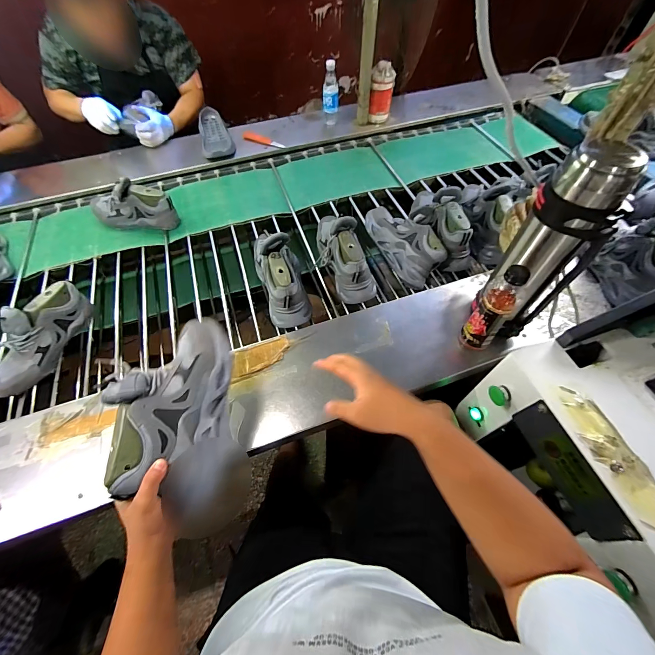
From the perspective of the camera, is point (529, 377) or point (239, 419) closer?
point (529, 377)

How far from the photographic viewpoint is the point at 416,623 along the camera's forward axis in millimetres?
336

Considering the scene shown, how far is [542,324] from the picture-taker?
76.4 centimetres

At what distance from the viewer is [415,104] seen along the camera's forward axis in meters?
1.36

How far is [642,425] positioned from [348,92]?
2.69m

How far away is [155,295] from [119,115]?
0.65 m

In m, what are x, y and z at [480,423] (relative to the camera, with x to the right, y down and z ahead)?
(0.353, 0.221, 0.722)

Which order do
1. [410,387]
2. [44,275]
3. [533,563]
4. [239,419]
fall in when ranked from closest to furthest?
[533,563] < [239,419] < [410,387] < [44,275]

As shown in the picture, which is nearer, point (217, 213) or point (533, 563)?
point (533, 563)

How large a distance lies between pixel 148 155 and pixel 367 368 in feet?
4.36

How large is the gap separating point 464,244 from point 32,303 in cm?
105.5

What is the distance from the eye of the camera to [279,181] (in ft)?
3.75

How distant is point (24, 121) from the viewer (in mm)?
1279

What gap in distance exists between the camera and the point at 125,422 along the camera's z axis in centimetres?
43.0

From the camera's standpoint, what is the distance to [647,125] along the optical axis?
1.14 m

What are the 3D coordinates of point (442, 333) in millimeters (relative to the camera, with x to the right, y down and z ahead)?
(277, 14, 756)

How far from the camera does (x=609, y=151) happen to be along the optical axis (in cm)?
45.8

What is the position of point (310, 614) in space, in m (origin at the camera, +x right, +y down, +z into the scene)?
(-0.019, 0.316, 0.345)

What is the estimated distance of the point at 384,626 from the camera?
0.33m

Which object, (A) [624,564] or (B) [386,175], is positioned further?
(B) [386,175]

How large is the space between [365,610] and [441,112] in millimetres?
1659

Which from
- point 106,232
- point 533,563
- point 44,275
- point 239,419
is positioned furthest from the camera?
point 106,232

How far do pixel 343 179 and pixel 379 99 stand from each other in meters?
0.37
